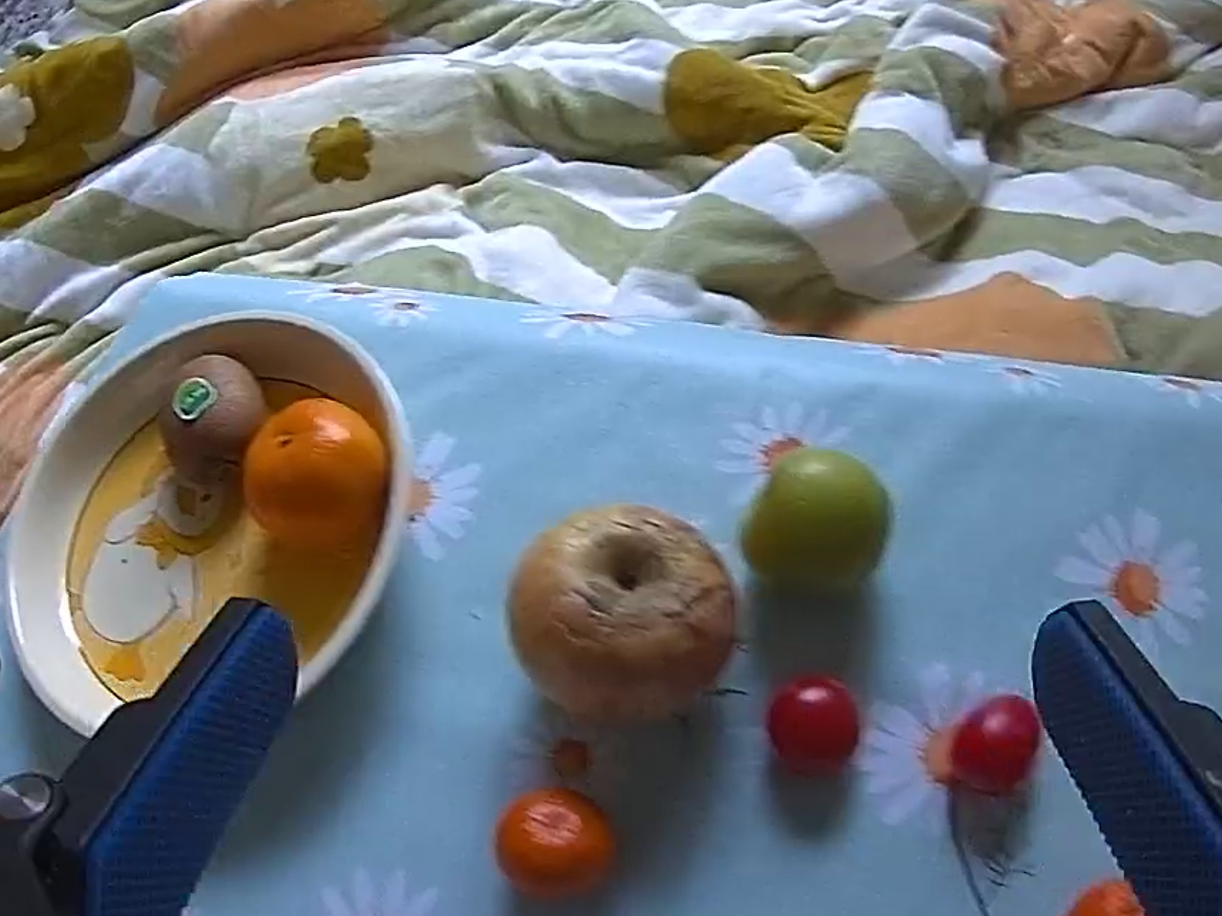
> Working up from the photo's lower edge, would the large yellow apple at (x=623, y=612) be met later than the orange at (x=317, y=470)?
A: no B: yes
A: no
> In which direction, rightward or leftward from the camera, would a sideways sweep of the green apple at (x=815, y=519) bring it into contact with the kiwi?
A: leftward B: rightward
A: leftward
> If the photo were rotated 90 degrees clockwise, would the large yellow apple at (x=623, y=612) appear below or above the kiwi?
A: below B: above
A: below
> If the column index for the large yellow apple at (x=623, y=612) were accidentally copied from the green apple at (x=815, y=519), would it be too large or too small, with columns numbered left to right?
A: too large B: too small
A: too large
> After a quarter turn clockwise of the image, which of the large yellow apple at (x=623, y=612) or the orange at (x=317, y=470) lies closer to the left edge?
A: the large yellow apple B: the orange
A: the large yellow apple
